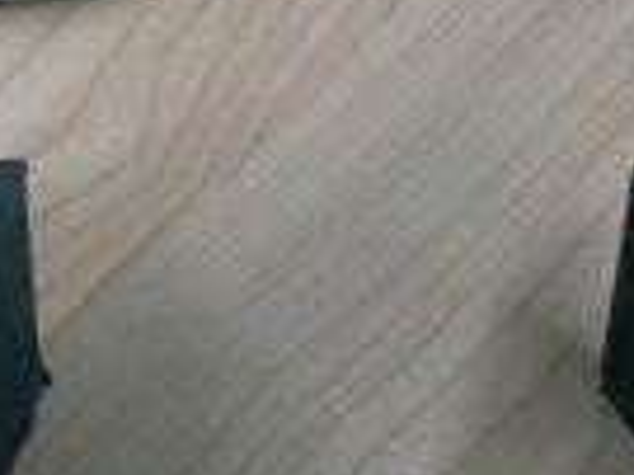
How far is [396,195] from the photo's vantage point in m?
0.118

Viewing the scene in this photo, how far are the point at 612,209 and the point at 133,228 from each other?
54 mm

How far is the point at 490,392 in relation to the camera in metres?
0.107

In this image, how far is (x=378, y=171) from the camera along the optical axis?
119mm

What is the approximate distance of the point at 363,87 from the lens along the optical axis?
0.124 metres

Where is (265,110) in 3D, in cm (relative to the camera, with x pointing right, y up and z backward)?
(-0.6, 1.5, -12.2)

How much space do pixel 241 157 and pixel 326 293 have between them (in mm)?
20

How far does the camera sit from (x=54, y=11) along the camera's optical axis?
127 millimetres

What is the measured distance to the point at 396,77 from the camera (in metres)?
0.125

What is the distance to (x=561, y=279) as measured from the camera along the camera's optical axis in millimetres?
114

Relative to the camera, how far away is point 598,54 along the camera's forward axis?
0.424ft

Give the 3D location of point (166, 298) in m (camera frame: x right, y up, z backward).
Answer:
(-0.016, -0.007, -0.110)

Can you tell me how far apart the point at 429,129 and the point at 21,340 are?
55 millimetres

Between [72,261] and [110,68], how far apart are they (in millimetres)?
26

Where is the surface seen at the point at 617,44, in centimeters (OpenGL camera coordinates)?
(3.7, 2.4, -13.0)

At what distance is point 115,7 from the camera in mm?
128

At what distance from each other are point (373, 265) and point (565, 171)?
0.026m
